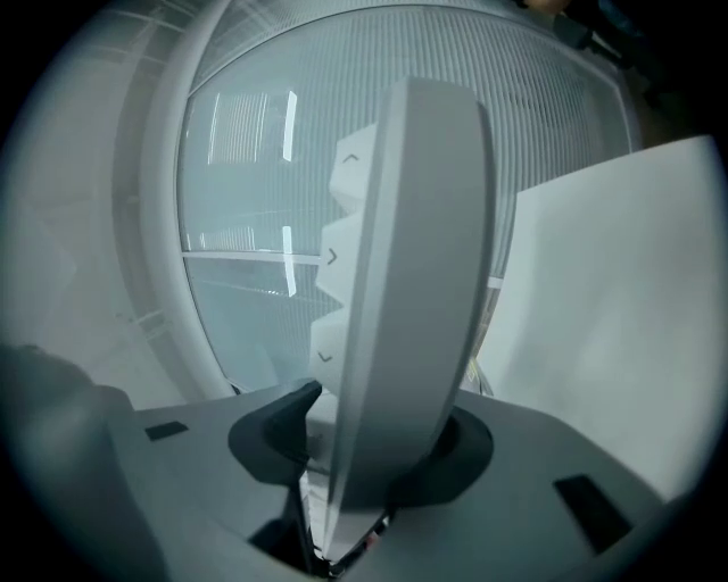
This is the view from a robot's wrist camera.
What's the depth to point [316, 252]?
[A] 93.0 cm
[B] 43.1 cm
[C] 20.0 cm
[B]
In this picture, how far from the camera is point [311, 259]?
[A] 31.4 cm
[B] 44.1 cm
[B]
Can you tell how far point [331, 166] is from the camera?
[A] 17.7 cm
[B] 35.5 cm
[B]
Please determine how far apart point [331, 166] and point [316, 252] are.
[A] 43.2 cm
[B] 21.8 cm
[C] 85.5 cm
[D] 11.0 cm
[B]
